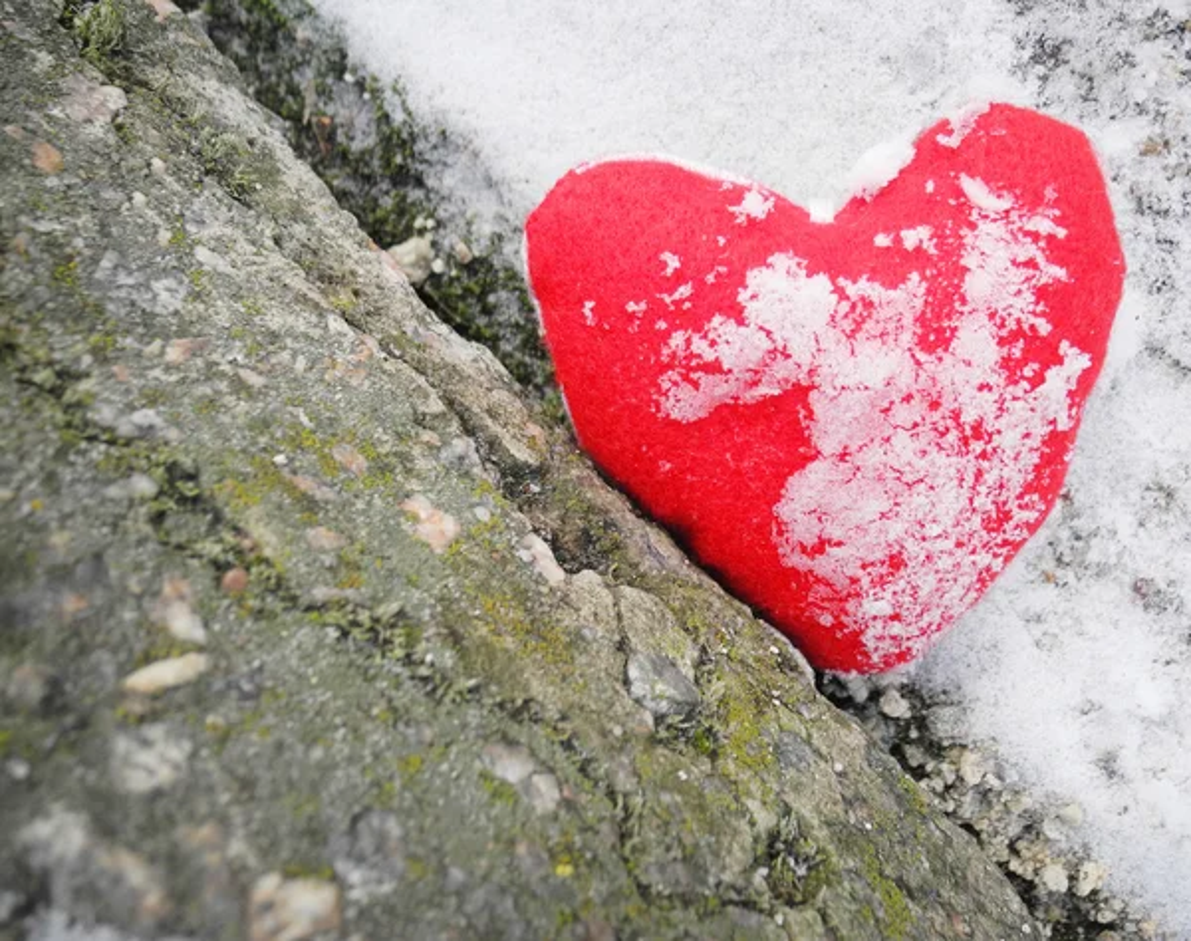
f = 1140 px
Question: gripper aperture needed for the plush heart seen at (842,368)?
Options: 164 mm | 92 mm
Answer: 92 mm

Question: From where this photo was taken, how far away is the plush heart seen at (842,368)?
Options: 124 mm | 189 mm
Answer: 189 mm

